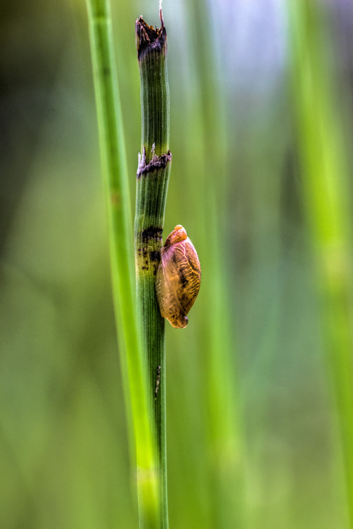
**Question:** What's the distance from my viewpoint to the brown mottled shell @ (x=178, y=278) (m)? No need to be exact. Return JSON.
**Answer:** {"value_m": 0.07}

